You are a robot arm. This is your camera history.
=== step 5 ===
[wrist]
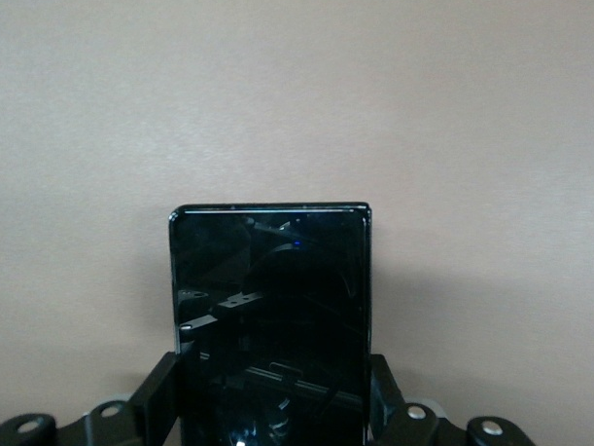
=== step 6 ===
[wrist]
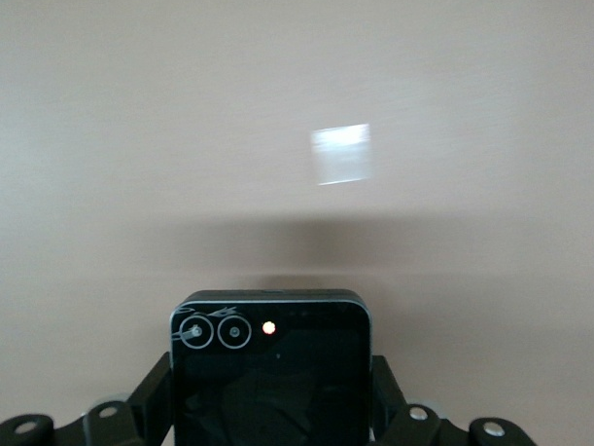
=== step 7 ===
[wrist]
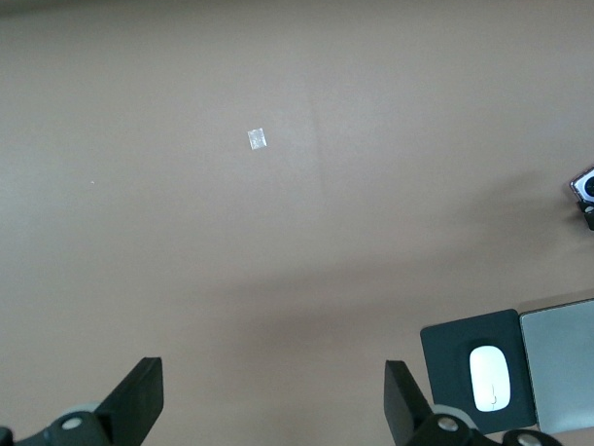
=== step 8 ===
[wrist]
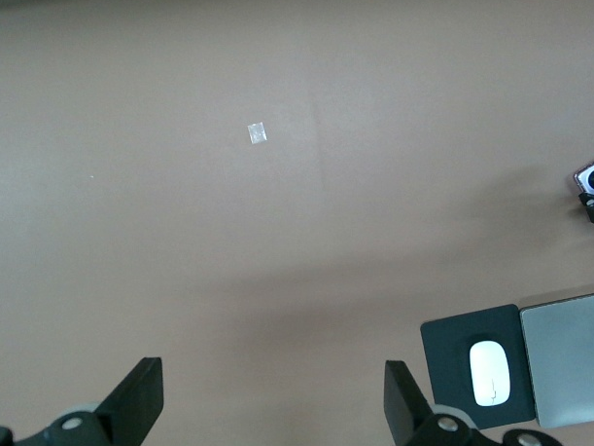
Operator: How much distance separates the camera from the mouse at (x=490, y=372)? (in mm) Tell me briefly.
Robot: Depth: 614 mm.
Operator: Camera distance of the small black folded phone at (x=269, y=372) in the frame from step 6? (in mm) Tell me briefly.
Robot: Looks like 131 mm.
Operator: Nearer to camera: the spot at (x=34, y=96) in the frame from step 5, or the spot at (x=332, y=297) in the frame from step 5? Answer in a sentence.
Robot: That would be the spot at (x=332, y=297) in the frame from step 5.
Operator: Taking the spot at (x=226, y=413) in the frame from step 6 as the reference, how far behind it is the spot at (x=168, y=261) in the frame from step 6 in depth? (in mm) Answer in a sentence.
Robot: That's about 90 mm.
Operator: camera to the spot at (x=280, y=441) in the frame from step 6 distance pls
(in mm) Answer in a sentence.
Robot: It's roughly 132 mm from the lens.
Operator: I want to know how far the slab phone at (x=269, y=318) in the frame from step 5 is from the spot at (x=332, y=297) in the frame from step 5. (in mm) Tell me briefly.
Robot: ~23 mm
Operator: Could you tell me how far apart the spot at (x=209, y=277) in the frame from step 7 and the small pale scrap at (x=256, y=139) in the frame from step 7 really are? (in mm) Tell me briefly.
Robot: roughly 237 mm
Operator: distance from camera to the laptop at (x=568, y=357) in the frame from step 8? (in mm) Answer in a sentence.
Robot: The camera is 613 mm from the laptop at (x=568, y=357) in the frame from step 8.
